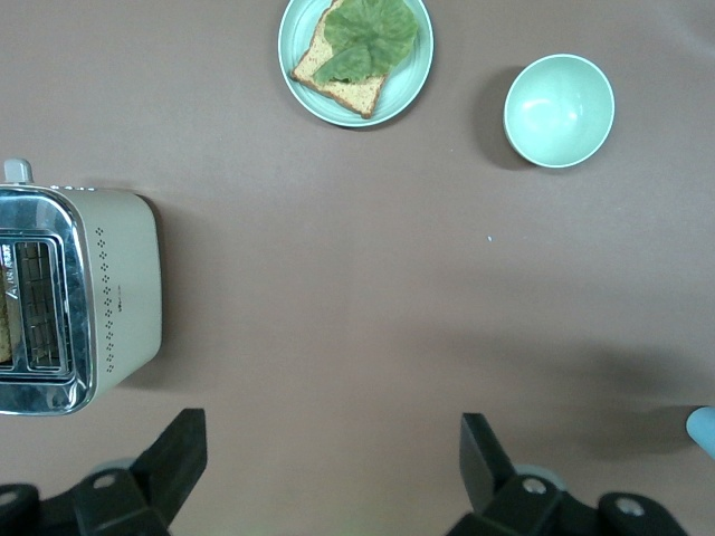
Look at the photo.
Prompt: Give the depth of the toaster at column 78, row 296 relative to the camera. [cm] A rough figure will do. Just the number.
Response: 45

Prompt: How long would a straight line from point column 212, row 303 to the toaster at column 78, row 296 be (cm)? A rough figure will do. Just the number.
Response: 20

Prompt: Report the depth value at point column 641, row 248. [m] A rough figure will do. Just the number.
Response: 0.60

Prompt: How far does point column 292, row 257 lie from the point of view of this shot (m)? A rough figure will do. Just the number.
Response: 0.62

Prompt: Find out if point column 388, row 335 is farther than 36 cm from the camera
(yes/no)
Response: yes

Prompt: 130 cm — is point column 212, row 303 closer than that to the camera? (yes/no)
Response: yes

